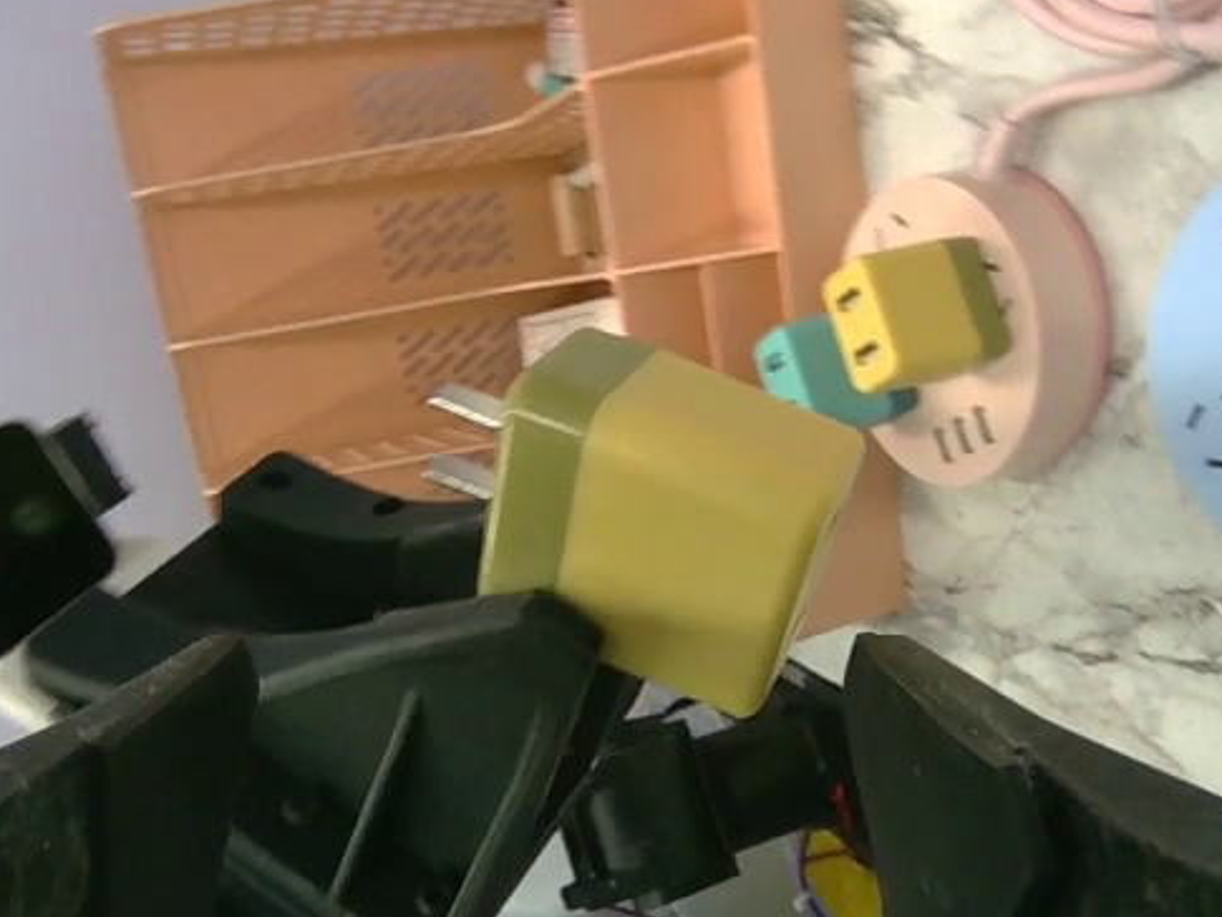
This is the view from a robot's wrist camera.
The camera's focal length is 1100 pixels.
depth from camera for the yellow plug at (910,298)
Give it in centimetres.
33.3 centimeters.

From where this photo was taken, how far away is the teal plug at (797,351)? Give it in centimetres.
38.1 centimeters.

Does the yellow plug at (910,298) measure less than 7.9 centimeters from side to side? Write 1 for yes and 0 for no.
1

